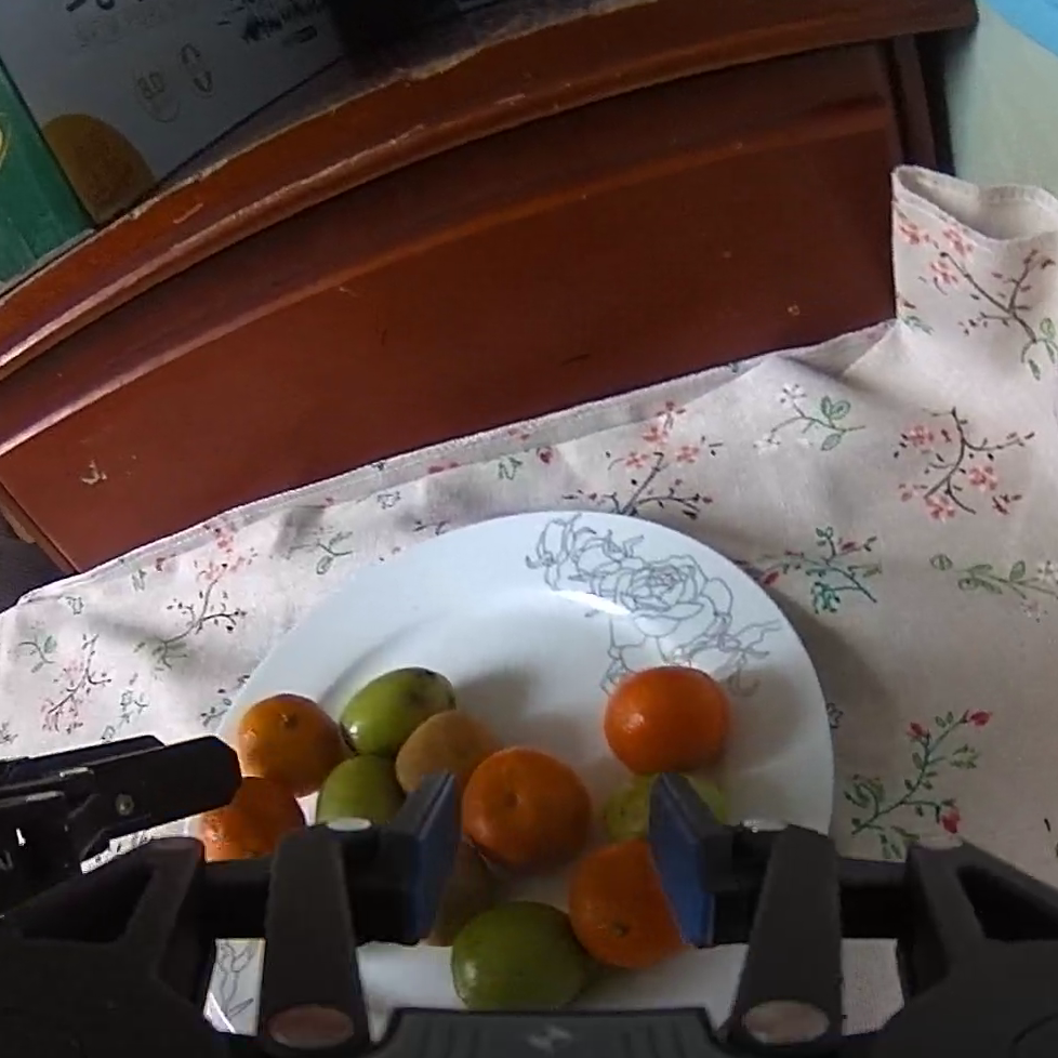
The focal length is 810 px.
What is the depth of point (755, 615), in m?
0.230
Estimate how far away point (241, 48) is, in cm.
32.0
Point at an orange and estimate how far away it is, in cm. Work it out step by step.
Location: (527, 806)
Edges: (527, 746), (527, 876)
Span in the image = 876 - 746 = 130 px
True span ≈ 3.4 cm
Depth = focal length · true span / span in the image = 810 · 3.4 / 130 = 21.2 cm
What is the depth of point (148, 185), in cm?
25.9
